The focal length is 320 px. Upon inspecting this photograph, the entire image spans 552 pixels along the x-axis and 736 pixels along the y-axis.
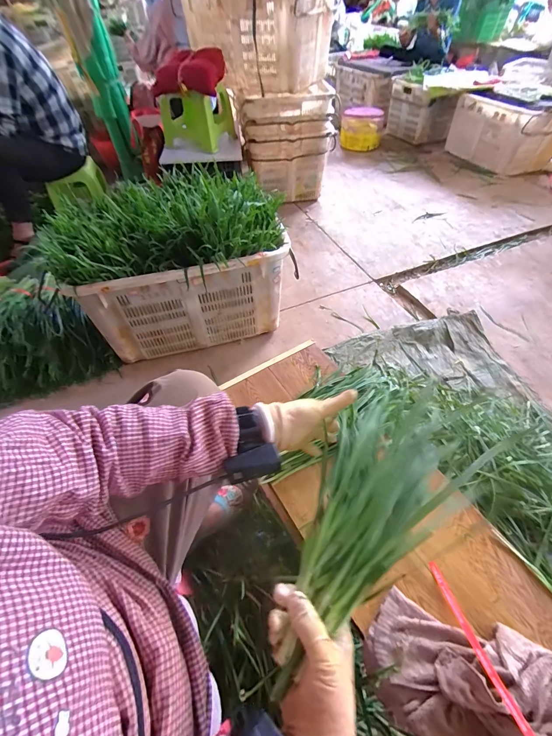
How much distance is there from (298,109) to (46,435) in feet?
5.60

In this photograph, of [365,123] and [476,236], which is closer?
[476,236]

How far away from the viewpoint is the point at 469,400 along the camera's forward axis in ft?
3.27

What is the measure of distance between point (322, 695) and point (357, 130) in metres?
2.66

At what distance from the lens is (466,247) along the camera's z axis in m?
1.57

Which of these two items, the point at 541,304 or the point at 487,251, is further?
the point at 487,251

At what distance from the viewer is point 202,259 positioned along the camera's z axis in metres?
0.87

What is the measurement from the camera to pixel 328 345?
3.794 feet

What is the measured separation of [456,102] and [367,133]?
583 mm

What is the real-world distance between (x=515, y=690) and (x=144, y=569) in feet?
1.66

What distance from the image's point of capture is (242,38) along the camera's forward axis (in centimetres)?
133.6

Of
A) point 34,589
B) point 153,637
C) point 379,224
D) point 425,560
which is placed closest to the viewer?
point 34,589

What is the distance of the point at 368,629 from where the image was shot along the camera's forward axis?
0.49m

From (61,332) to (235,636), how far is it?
1.01 meters

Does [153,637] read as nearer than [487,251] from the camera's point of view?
Yes

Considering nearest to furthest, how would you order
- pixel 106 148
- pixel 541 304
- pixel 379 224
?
pixel 541 304 < pixel 379 224 < pixel 106 148

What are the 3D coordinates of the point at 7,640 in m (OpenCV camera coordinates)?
(-0.172, 0.175, 0.204)

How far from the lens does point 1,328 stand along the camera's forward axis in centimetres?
106.5

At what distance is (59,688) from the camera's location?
205 mm

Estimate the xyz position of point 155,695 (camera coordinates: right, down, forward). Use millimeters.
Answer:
(-109, 295, 287)

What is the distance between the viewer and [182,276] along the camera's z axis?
87.8cm

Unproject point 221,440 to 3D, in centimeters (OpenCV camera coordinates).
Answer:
(-6.8, 9.1, 39.8)

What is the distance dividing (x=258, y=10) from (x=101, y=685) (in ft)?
6.26
